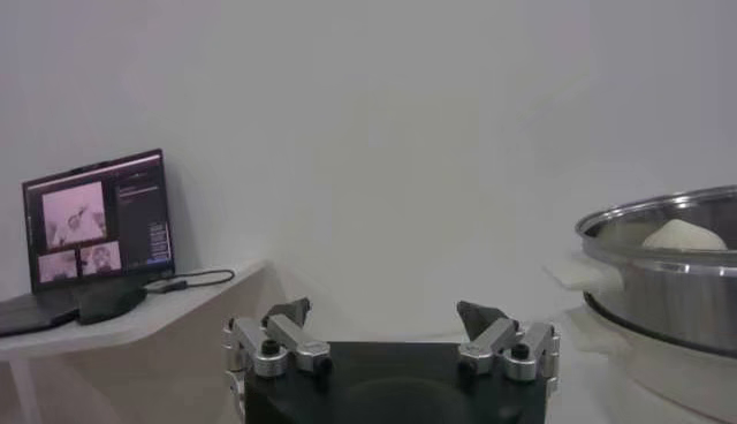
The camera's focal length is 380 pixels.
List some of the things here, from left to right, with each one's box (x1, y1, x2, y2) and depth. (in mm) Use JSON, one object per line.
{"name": "black laptop", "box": [0, 150, 174, 335], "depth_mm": 788}
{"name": "black computer mouse", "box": [77, 286, 147, 325], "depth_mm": 501}
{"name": "silver steamer pot", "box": [576, 186, 737, 358], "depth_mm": 270}

